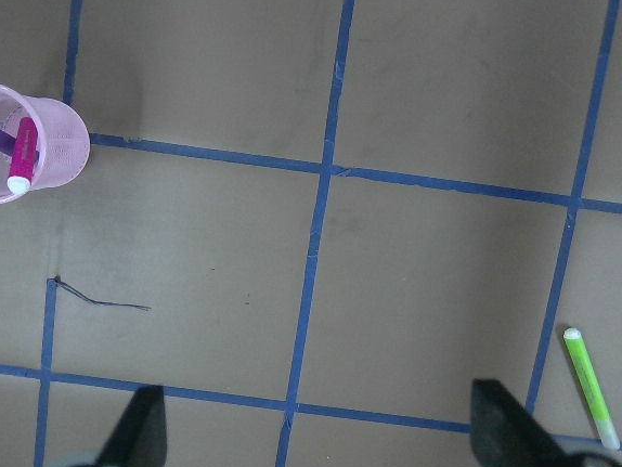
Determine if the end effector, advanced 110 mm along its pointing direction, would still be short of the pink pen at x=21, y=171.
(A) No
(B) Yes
B
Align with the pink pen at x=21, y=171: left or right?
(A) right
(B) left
B
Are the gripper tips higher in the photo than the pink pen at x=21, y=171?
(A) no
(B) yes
A
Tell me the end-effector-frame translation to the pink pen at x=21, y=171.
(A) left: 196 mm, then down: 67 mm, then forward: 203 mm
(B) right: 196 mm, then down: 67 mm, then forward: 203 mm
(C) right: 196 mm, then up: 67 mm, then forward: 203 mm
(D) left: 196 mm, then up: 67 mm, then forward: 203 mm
D
